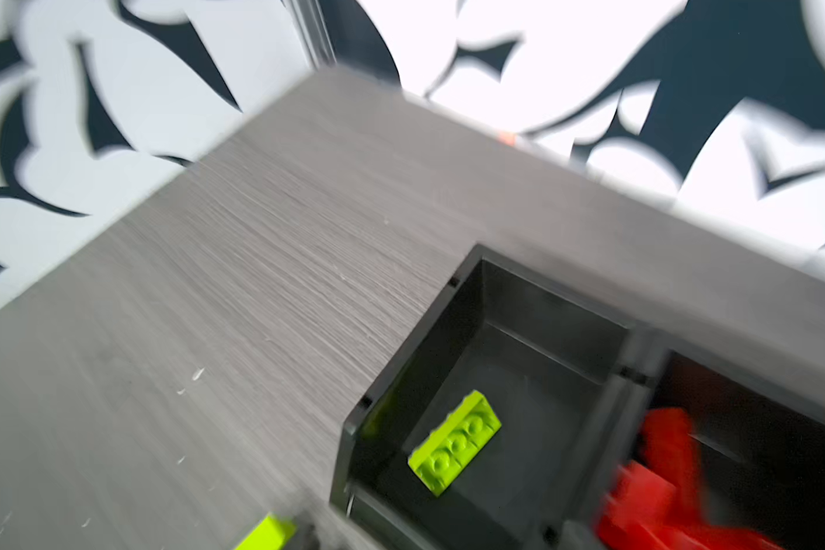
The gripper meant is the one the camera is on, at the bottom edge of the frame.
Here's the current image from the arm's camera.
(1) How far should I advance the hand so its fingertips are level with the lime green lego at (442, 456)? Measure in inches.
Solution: Roughly 5.3 in
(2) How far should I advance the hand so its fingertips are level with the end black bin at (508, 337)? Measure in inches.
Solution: Roughly 8.6 in
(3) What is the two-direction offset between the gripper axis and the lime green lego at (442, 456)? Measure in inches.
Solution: Left: 0.3 in / down: 4.2 in
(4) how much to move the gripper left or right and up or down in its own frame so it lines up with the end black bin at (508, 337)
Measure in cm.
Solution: Right: 4.5 cm / down: 7.0 cm
